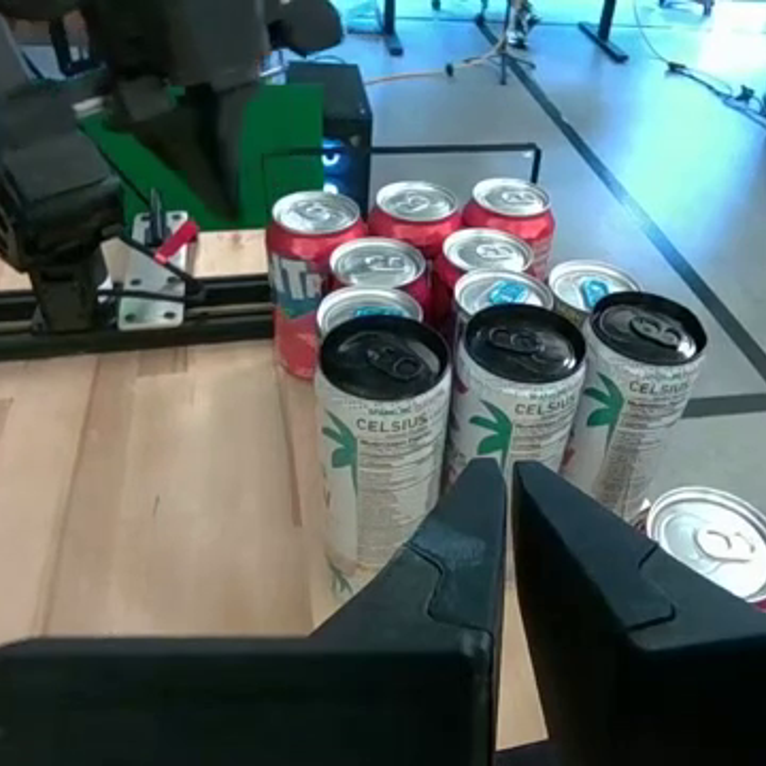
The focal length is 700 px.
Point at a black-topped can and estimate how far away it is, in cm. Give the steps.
Position in the image: (381, 381)
Edge pixels: (320, 455), (441, 455)
Span in the image = 441 - 320 = 121 px
Actual span ~ 5.1 cm
Depth = focal length * actual span / span in the image = 700 * 5.1 / 121 = 29.5 cm
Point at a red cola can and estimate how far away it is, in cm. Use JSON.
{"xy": [413, 215], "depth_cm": 44.4}
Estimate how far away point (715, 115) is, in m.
3.550
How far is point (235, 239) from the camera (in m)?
0.719
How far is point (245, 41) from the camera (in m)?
0.308
